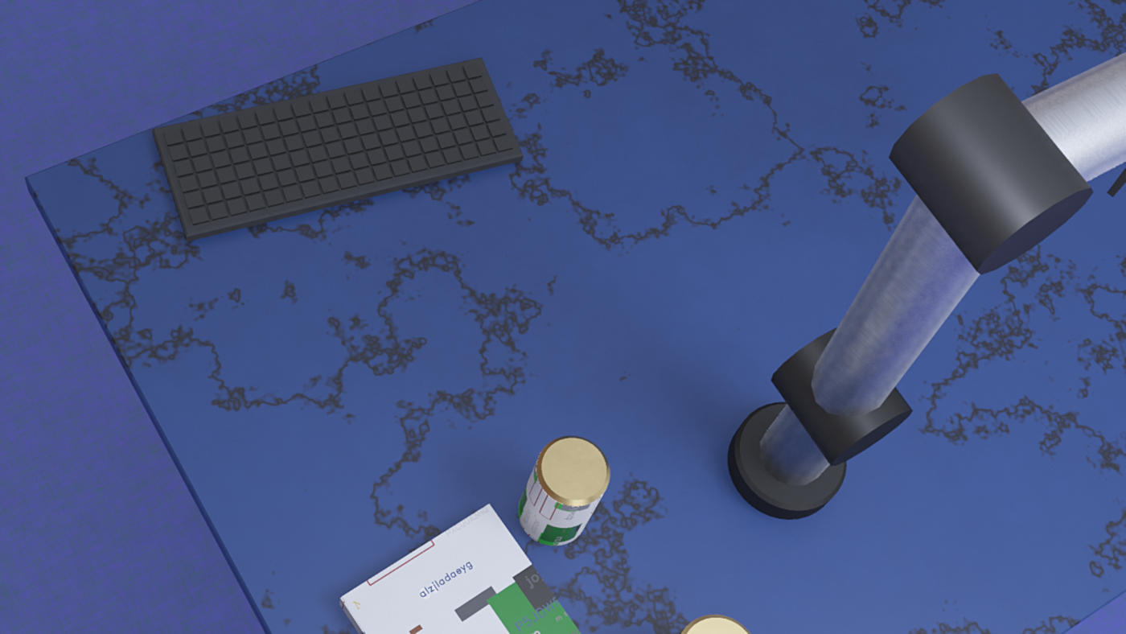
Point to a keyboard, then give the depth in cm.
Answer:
(334, 147), 155.3 cm

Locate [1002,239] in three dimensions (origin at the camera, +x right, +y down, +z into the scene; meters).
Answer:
(0.264, -0.047, 0.909)

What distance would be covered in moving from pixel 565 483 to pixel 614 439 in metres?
0.169

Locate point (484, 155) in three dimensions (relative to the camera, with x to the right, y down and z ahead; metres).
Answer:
(-0.082, -0.169, 1.582)

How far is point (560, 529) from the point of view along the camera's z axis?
4.498 ft

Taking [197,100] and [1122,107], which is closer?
[1122,107]

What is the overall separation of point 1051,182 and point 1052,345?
0.753 m

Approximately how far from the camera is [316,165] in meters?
1.540

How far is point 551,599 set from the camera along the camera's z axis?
1375 mm

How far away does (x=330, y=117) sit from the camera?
1.568 meters

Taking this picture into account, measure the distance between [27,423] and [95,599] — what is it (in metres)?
0.274

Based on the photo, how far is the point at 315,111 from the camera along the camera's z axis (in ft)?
5.145

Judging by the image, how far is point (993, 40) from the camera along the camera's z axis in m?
1.791

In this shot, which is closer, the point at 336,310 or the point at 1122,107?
the point at 1122,107

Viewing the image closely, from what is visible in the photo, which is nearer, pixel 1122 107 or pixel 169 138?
pixel 1122 107

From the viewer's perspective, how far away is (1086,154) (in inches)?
37.53

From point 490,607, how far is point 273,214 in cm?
45.3

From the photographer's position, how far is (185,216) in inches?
58.75
